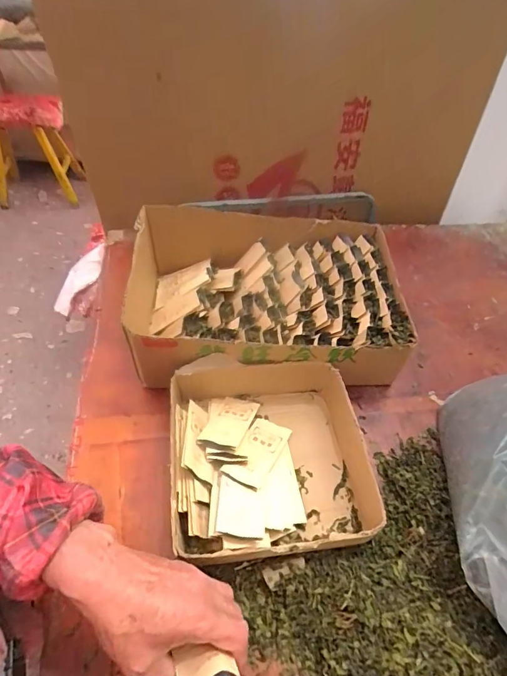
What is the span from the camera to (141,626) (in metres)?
0.29

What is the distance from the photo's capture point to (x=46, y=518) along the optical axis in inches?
12.13

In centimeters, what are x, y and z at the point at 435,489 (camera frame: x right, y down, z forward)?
(22.4, 18.7, 47.4)

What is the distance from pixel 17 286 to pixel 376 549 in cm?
187.7

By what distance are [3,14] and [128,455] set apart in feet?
6.42

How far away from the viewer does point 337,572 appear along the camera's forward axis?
400 mm

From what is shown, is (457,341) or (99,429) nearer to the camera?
(99,429)

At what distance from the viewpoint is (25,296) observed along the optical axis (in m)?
1.74

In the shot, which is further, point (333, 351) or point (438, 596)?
point (333, 351)

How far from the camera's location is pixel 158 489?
49.2 cm

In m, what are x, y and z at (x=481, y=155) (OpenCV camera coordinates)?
(0.461, -0.370, 0.778)

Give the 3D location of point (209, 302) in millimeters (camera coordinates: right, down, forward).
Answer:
(-69, -56, 603)

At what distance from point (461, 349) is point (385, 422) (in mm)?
202

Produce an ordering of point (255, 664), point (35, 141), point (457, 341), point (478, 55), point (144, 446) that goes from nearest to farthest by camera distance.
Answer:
point (255, 664) → point (144, 446) → point (457, 341) → point (478, 55) → point (35, 141)

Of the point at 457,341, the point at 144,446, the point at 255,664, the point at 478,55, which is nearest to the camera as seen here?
the point at 255,664

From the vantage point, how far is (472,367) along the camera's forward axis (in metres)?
0.62

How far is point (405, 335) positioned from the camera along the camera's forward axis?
508 mm

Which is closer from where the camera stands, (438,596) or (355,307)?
(438,596)

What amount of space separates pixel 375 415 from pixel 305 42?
625mm

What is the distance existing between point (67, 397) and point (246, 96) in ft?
3.99

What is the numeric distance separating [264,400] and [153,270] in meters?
0.34

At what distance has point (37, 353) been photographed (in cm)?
154.9

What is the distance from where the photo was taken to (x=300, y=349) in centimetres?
49.8
